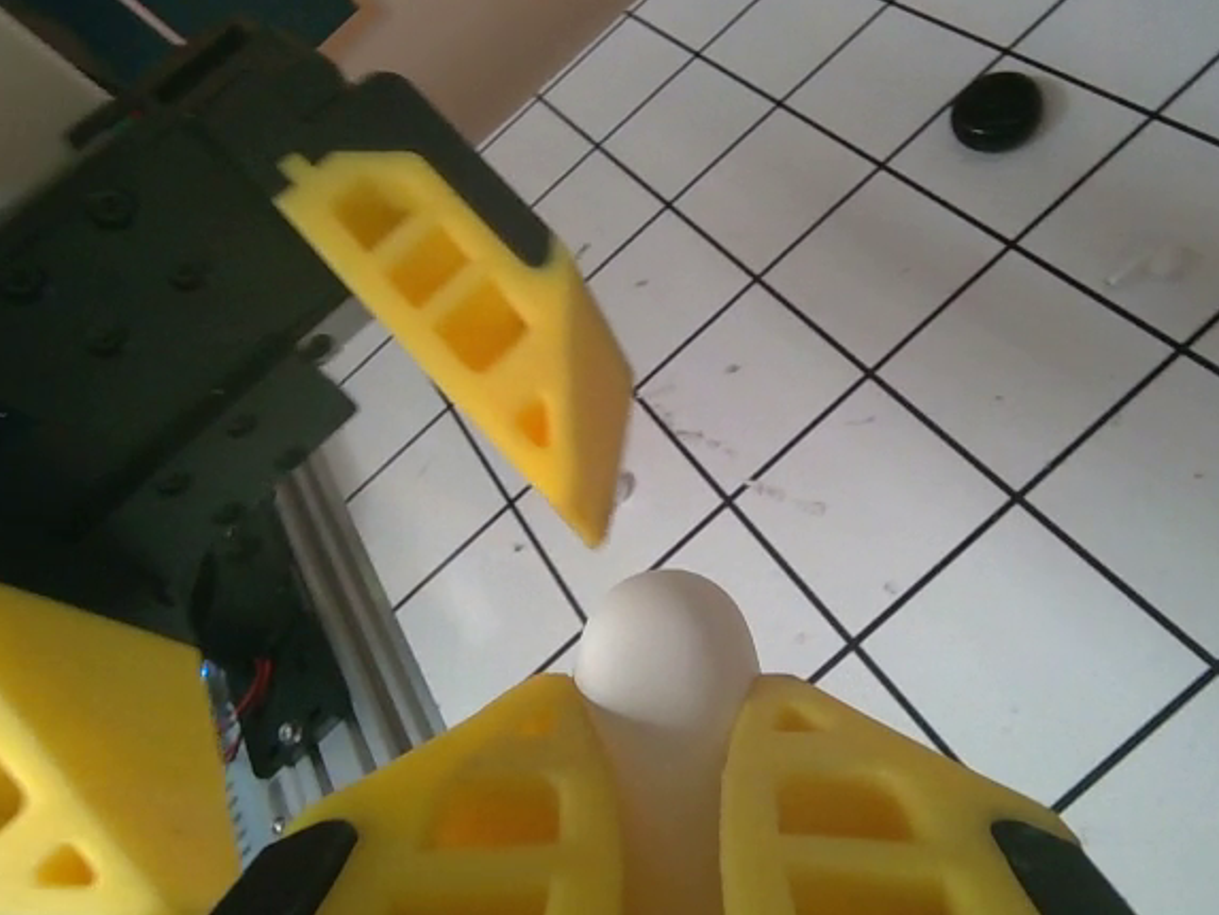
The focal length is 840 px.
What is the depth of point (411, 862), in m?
0.058
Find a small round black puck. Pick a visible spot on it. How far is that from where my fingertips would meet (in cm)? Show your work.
Where the fingertips would meet: at (669, 731), depth ≈ 9.3 cm
Small round black puck: at (998, 109), depth ≈ 46.1 cm
Forward = object depth − fingertip depth = 46.1 − 9.3 = 36.8 cm
Right of the fingertips ≈ 19.0 cm
Down from the fingertips ≈ -20.7 cm
Straight-line distance = √(forward² + right² + down²) = √(36.8² + 19.0² + (-20.7)²) = 46.3 cm
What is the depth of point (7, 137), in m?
0.120
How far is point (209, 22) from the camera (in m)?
0.604
